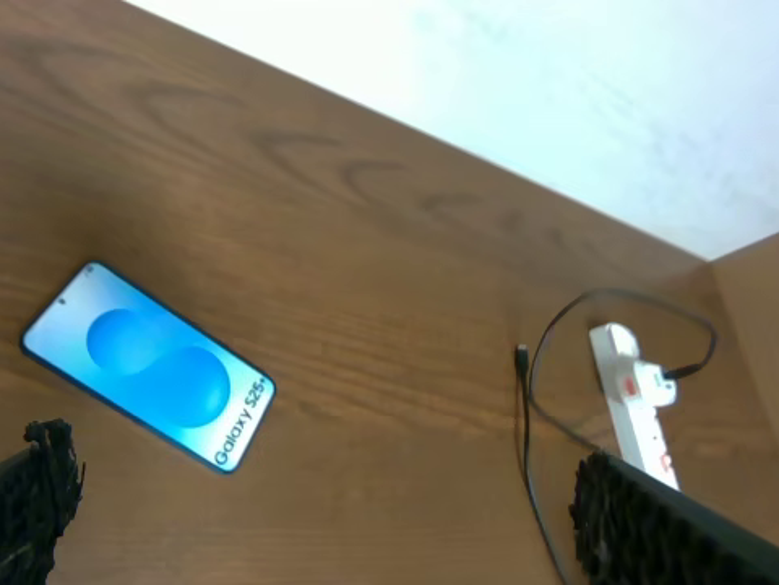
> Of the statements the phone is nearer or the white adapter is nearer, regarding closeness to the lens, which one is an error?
The white adapter is nearer.
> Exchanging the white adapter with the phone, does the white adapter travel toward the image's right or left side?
Left.
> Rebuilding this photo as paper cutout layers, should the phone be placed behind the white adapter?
No.
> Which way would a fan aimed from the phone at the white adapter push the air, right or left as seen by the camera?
Right.
